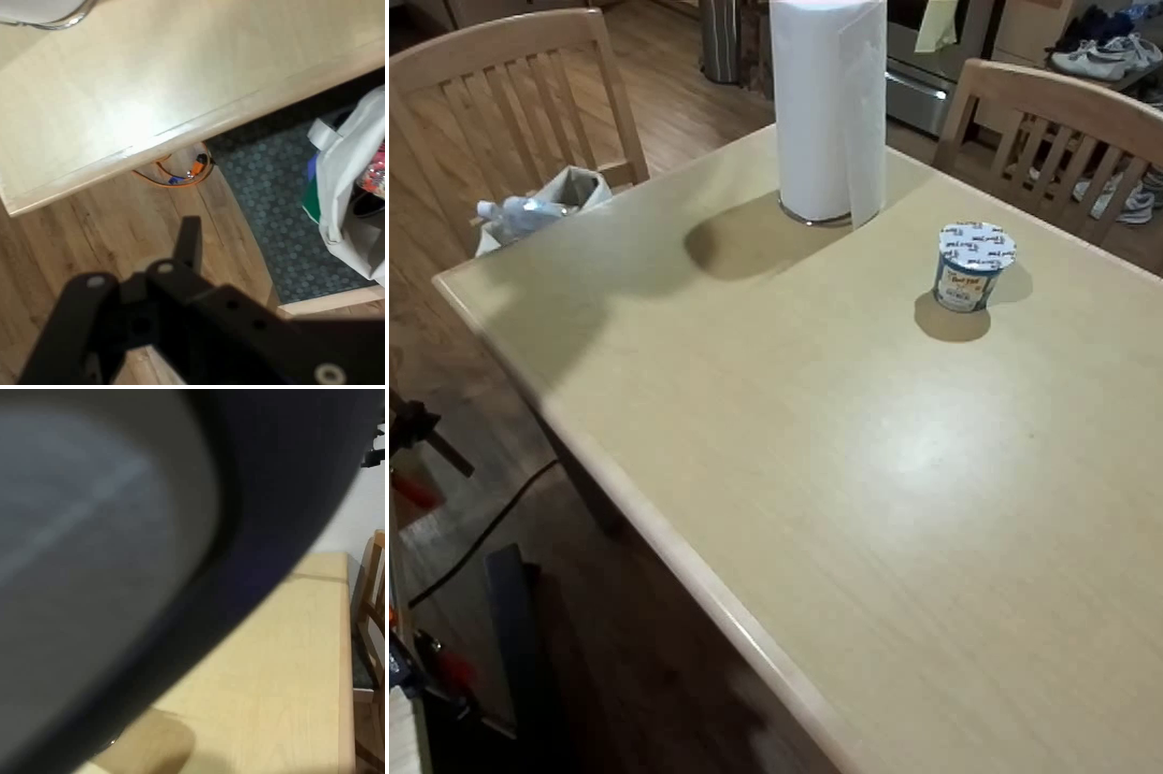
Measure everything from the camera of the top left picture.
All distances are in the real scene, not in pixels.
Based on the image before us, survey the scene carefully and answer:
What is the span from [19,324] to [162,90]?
1688 mm

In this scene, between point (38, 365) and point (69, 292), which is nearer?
point (38, 365)

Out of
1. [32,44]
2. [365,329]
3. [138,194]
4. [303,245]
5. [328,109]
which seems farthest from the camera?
[138,194]

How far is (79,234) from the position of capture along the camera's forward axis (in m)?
1.57

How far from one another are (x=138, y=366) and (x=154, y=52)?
4.882ft

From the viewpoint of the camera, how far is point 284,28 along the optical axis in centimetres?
39.2

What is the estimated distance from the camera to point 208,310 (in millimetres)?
90

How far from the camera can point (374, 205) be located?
1.833 ft

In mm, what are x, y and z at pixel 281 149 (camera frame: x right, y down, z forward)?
(163, -80, 702)

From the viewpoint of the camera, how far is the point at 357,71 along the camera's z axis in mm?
376

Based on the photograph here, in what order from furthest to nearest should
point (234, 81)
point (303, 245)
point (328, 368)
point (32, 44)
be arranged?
point (303, 245) → point (32, 44) → point (234, 81) → point (328, 368)

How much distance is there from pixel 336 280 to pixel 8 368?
1739 millimetres

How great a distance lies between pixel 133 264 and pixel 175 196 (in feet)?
1.10

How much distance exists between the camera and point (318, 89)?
0.39 meters

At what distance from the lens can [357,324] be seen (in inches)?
3.61

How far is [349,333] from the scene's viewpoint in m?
0.09

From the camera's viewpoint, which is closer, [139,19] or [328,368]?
[328,368]

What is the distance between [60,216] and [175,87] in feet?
4.10

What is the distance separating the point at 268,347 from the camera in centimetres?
7.7

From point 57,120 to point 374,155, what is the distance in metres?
0.40

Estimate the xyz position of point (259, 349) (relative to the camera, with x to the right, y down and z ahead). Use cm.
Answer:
(1.3, 3.1, 7.7)

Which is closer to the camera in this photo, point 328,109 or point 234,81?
point 234,81

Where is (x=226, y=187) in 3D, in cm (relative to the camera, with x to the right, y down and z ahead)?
(11.4, -1.7, 129.4)
